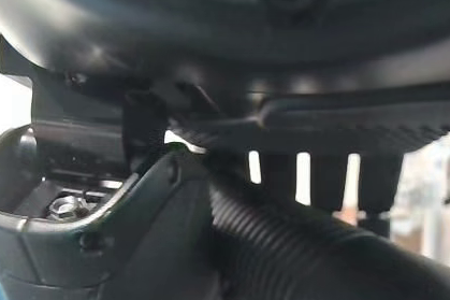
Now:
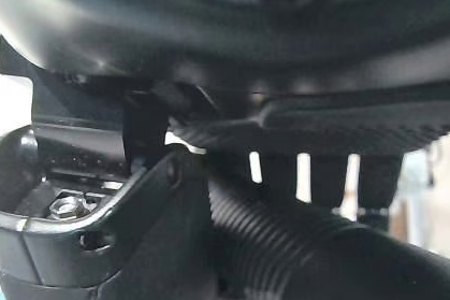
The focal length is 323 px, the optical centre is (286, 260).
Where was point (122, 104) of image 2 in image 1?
on the gripper
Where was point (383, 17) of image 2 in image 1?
on the gripper
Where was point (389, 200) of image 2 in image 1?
on the gripper
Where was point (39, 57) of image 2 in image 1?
on the gripper
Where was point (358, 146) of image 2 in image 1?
on the gripper
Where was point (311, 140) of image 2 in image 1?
on the gripper
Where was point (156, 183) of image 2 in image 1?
on the gripper
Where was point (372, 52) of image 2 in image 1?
on the gripper
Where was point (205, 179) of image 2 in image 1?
on the gripper
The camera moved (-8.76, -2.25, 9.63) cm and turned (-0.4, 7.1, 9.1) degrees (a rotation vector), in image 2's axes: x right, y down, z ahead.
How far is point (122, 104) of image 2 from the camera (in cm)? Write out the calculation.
Match in image 1: it moves with the camera, so can't triangulate
Depth ≈ 6.1 cm
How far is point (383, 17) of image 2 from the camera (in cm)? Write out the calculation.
Match in image 1: it moves with the camera, so can't triangulate
Depth ≈ 4.4 cm
